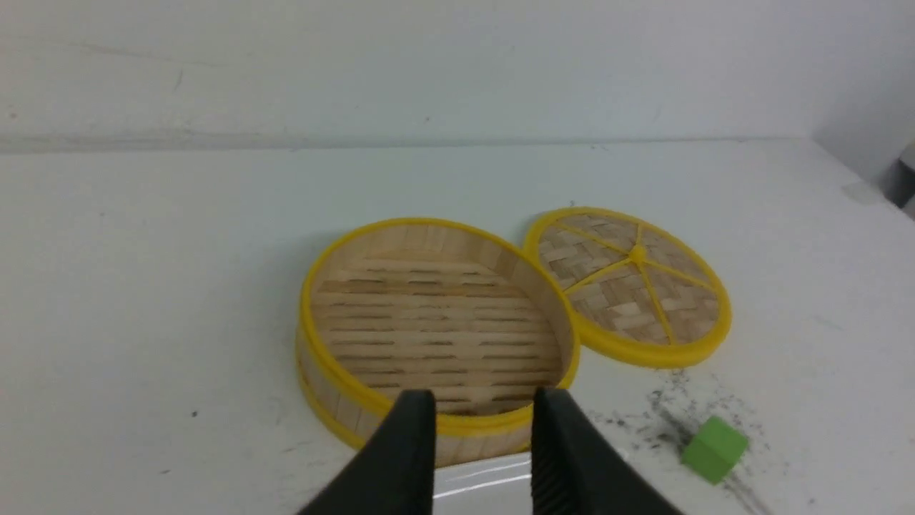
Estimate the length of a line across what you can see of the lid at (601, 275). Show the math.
Actual size: about 21.7 cm
Edges: (526, 238), (723, 337)
Size in the image = sqrt((723 - 526)^2 + (337 - 238)^2) = 220 px
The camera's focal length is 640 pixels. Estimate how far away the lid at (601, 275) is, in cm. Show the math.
Distance from the camera = focal length * actual size / size in the image = 640 * 21.7 / 220 = 63.1 cm
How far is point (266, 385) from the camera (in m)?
0.50
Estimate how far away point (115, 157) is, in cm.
64.8
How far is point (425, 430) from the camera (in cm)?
9.9
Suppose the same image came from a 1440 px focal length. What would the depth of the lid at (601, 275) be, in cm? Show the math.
Distance from the camera = focal length * actual size / size in the image = 1440 * 21.7 / 220 = 142.0 cm
